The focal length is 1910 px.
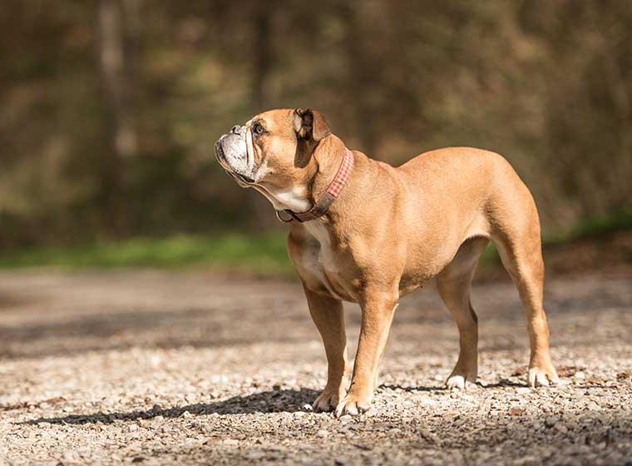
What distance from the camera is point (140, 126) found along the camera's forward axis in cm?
6456

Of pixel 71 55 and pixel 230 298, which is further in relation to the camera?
pixel 71 55

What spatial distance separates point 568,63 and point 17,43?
1411 inches

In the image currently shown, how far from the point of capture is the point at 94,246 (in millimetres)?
53219

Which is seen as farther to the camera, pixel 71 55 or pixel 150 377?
pixel 71 55

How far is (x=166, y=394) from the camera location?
494 inches

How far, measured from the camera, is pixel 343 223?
9734mm

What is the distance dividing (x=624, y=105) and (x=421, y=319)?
11.3 meters

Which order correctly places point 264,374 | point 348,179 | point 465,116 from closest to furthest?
point 348,179 < point 264,374 < point 465,116

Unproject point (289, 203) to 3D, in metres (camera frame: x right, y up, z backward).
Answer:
(-0.14, 0.15, -9.89)

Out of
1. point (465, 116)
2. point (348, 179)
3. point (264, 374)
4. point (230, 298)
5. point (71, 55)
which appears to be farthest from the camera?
point (71, 55)

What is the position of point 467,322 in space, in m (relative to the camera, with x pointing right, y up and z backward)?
(0.92, -0.54, -11.62)

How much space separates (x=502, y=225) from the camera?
11109mm

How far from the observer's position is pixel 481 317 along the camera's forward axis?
2028 centimetres

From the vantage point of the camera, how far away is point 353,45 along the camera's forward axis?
54531 millimetres

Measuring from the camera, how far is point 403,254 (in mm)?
10094

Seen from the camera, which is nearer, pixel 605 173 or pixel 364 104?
pixel 605 173

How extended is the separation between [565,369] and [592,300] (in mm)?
9128

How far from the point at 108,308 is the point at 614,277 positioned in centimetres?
722

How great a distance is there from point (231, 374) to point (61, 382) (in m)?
1.36

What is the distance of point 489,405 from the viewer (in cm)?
997

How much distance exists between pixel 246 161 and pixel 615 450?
2.93 meters

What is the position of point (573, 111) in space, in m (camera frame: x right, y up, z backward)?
(4.33, 2.05, -32.16)
